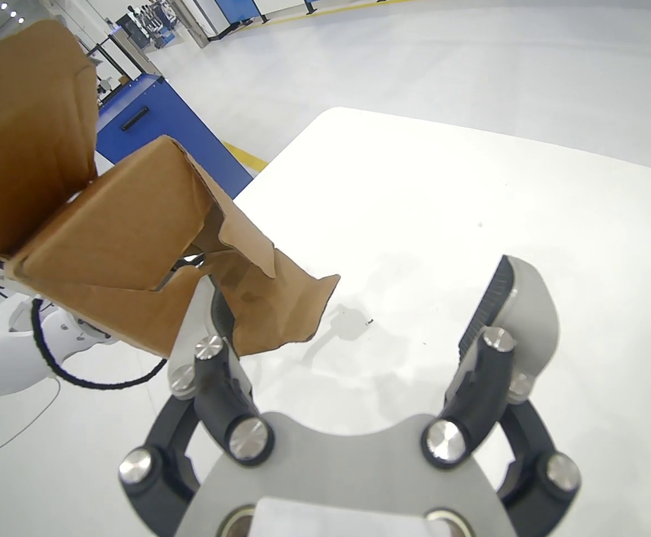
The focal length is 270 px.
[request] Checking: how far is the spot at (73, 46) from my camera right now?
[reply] 0.094 metres
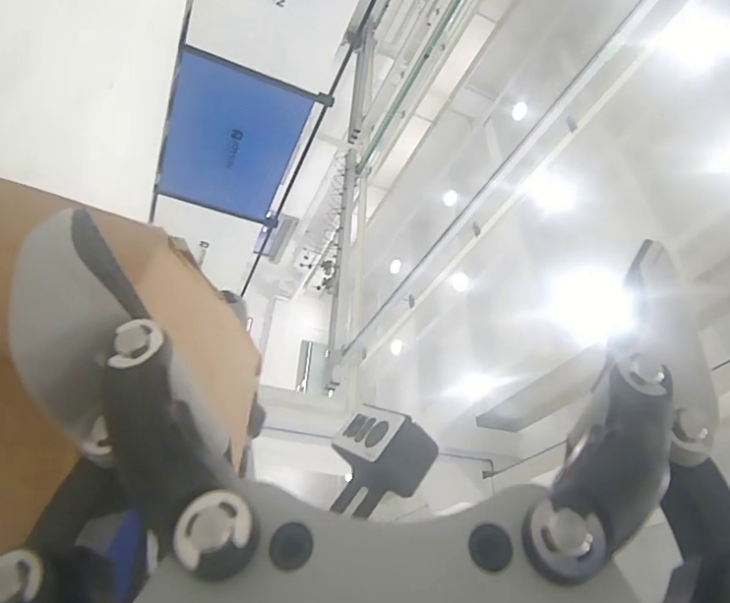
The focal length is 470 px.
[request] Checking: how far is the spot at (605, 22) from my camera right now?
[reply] 3.906 metres
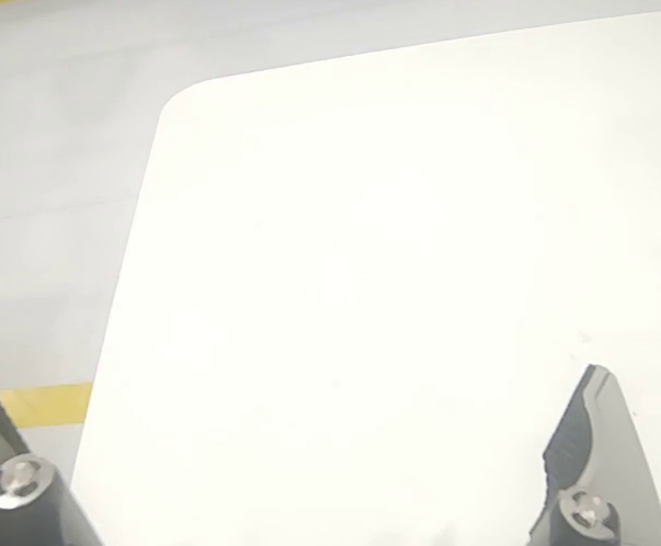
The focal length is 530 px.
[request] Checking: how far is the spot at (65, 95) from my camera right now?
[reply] 2.114 metres
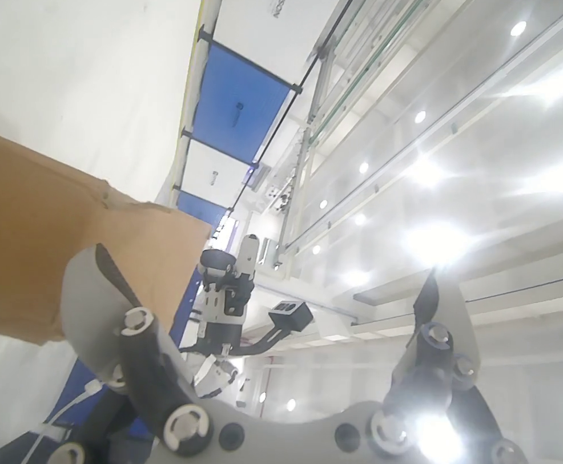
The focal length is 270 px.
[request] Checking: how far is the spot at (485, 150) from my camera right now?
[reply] 3.865 metres
